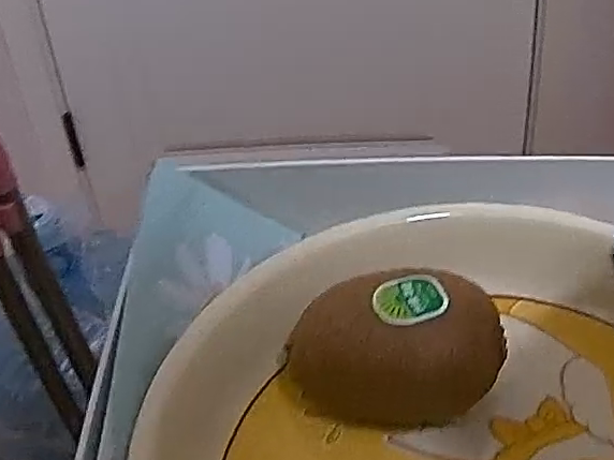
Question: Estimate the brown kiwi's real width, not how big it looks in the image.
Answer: 6.5 centimetres.

